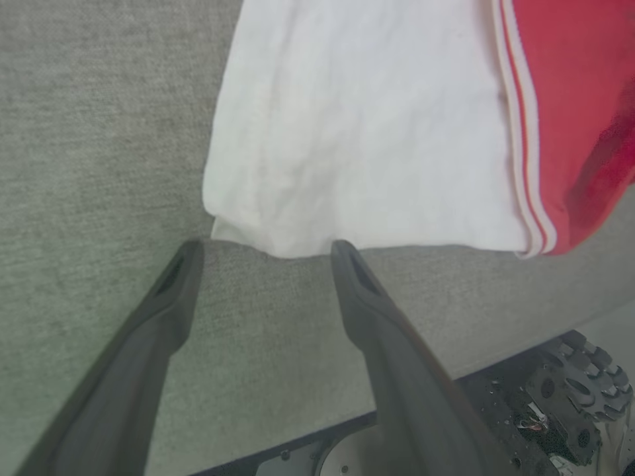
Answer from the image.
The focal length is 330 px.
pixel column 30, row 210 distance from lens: 7.8 cm
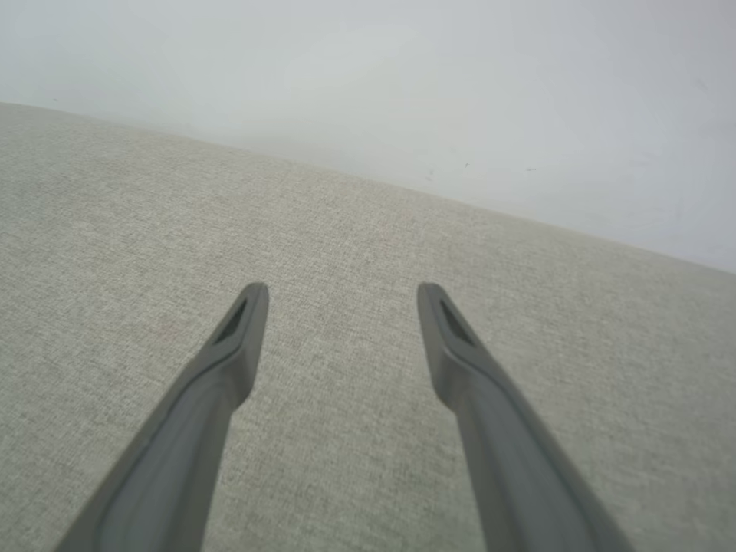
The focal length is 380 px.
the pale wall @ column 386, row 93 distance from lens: 42.7 cm
